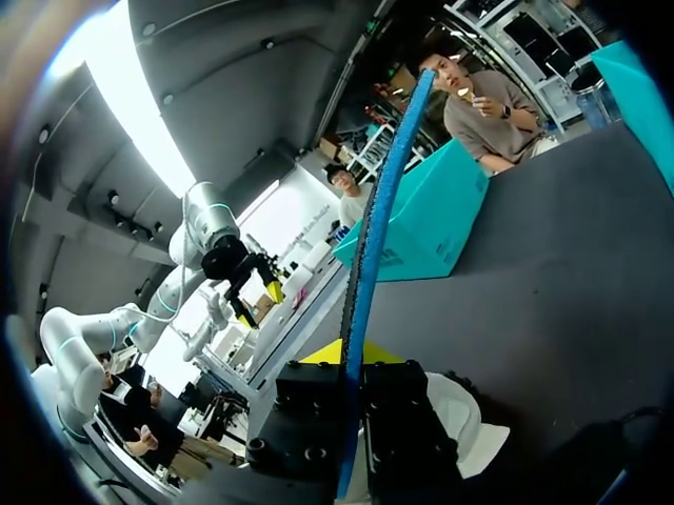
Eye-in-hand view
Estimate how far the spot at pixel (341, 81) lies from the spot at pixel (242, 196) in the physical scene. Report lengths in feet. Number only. 10.5
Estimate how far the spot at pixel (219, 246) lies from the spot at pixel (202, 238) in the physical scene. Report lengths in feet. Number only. 0.2
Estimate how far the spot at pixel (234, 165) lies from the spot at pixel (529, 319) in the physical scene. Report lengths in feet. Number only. 16.6
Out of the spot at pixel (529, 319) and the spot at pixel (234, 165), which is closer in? spot at pixel (529, 319)
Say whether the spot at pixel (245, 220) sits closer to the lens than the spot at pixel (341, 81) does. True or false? False.
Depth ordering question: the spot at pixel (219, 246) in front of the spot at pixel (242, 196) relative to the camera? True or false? True.
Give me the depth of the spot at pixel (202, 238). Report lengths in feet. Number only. 1.3
